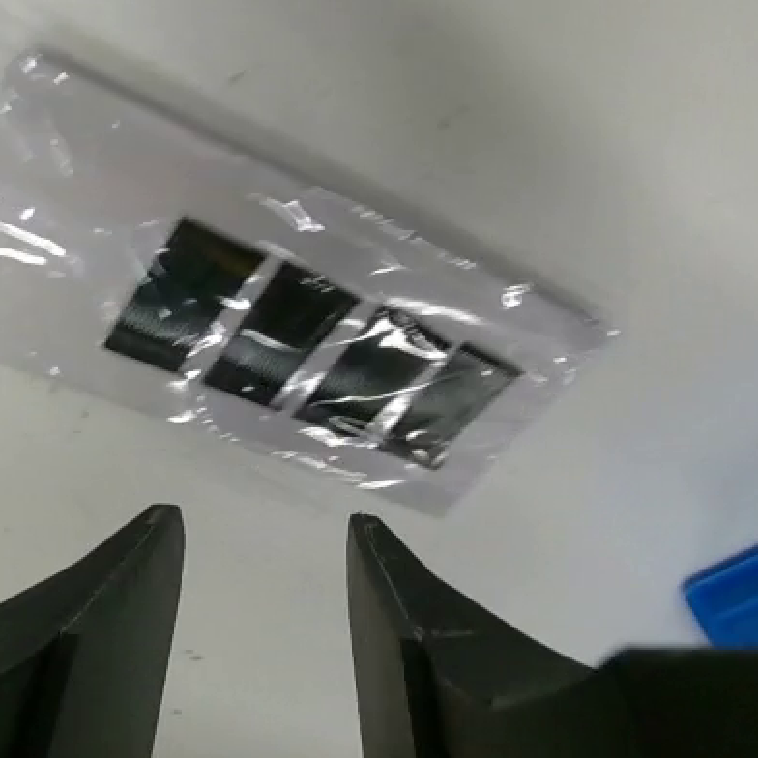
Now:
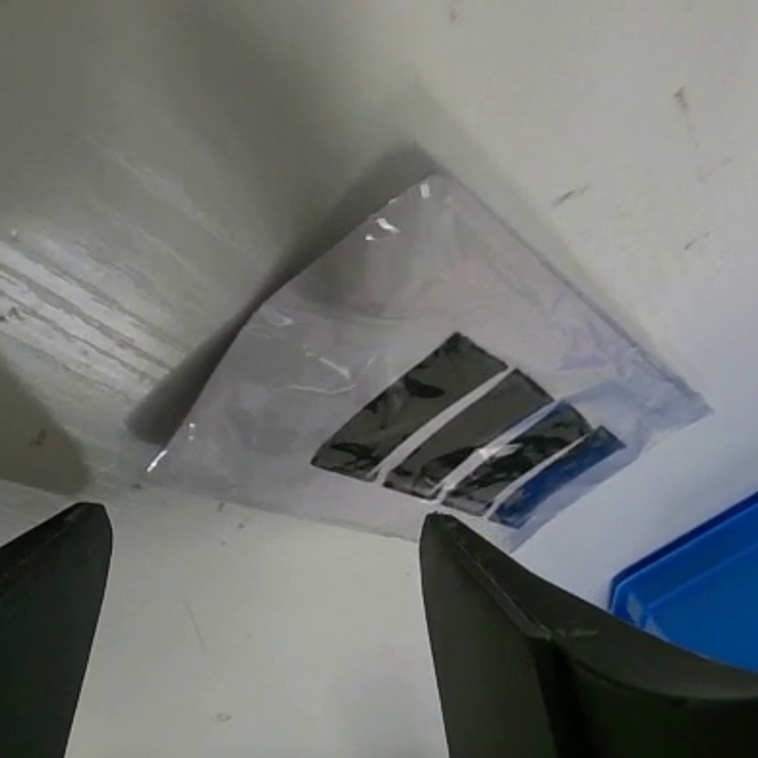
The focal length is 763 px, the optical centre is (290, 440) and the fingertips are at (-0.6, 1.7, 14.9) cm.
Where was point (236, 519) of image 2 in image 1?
[73, 403]
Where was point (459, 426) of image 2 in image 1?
[260, 325]
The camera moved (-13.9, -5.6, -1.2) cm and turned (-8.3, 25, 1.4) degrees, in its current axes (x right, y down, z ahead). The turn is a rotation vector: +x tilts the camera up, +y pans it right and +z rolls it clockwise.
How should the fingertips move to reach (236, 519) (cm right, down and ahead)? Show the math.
Match in image 1: (73, 403)
Lens distortion: small
With the camera's turn undone = (73, 403) rotated by (8.3, -25, -1.4) degrees = (-384, 274)
Parallax in x = -384 − 236 = -620 px
Pixels from centre = -384 − 290 = -674 px
Depth = (focal length × move right − pixels from centre × move ahead) / parallax = (763 × (-13.9) − (-674) × (-1.2)) / (-620) = (-10605.7 − 808.8) / (-620) = -11414.5 / (-620) = 18.4 cm
Right of the camera = (x − centre x) × depth / focal length = (236 − 290) × 18.4 / 763 = -1.3 cm
Down from the camera = (y − centre y) × depth / focal length = (519 − 440) × 18.4 / 763 = 1.9 cm
From the fingertips = (right, down, depth) − fingertips = (-1.3, 1.9, 18.4) − (-0.6, 1.7, 14.9) = (-0.7, 0.2, 3.5) cm
Would closing now pinch that exact spot? no
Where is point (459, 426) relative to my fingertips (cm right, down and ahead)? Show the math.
Match in image 1: (260, 325)
Lens distortion: small
With the camera's turn undone = (260, 325) rotated by (8.3, -25, -1.4) degrees = (-117, 190)
Parallax in x = -117 − 459 = -576 px
Pixels from centre = -117 − 290 = -407 px
Depth = (focal length × move right − pixels from centre × move ahead) / parallax = (763 × (-13.9) − (-407) × (-1.2)) / (-576) = (-10605.7 − 488.4) / (-576) = -11094.1 / (-576) = 19.3 cm
Right of the camera = (x − centre x) × depth / focal length = (459 − 290) × 19.3 / 763 = 4.3 cm
Down from the camera = (y − centre y) × depth / focal length = (426 − 440) × 19.3 / 763 = -0.4 cm
From the fingertips = (right, down, depth) − fingertips = (4.3, -0.4, 19.3) − (-0.6, 1.7, 14.9) = (4.9, -2.1, 4.4) cm
Would closing now pinch that exact spot? no
